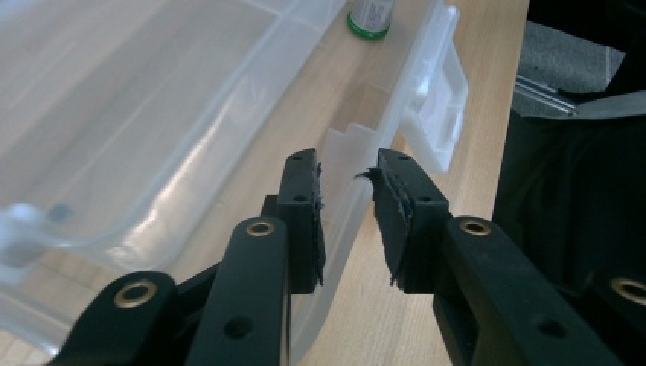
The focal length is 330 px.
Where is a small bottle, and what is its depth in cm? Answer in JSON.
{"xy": [370, 16], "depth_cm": 26.9}
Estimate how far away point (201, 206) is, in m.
0.205
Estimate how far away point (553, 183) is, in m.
0.265
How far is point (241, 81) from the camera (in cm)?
25.3
